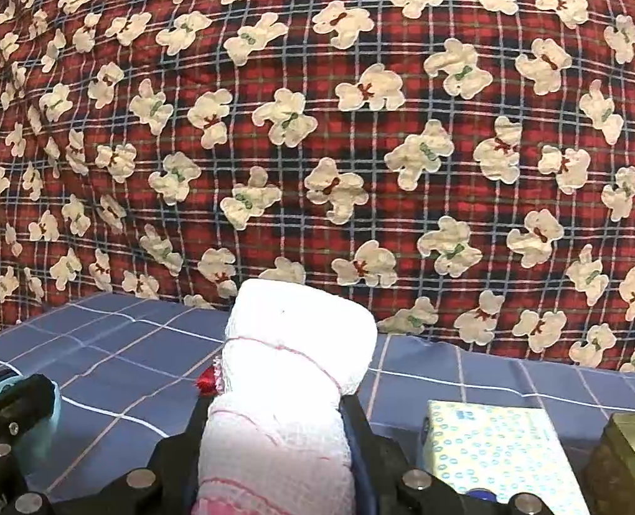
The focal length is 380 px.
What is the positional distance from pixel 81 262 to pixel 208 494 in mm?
637

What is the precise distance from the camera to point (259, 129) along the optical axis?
427 millimetres

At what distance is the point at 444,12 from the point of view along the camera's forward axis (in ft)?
1.20

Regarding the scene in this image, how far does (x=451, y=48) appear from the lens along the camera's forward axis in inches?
14.51

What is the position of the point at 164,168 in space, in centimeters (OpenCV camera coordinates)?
(-19.8, -12.3, 46.8)

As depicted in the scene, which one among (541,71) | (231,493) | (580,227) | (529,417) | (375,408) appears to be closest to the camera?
(231,493)

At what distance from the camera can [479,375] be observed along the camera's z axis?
38.0cm

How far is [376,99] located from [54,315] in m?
0.50

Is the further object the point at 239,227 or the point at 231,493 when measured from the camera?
the point at 239,227

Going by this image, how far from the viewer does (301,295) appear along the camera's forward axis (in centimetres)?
12.7

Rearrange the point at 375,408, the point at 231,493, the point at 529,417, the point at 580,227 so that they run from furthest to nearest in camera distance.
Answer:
1. the point at 580,227
2. the point at 375,408
3. the point at 529,417
4. the point at 231,493

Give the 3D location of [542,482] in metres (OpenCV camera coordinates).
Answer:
(0.122, 0.110, 0.148)

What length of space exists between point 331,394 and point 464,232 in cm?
36.0

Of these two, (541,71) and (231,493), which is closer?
(231,493)

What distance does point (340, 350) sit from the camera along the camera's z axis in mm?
116

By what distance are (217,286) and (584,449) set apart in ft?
1.55

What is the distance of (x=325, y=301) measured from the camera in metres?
0.13

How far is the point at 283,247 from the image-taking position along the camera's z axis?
0.46 m

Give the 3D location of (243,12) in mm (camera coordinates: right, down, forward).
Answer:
(-84, -321, 416)

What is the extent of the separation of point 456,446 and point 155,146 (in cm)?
47.5

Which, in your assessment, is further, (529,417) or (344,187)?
(344,187)

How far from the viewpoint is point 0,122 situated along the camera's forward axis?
54.8cm

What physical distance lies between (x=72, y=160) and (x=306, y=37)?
396mm
